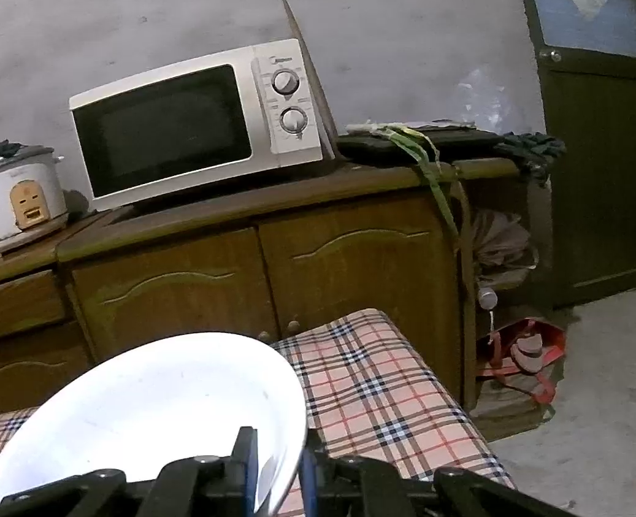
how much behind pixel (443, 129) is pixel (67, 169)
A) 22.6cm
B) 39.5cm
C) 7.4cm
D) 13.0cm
A)
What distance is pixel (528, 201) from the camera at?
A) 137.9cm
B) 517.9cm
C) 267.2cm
A)
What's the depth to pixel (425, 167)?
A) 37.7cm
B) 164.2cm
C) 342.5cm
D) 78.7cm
D)
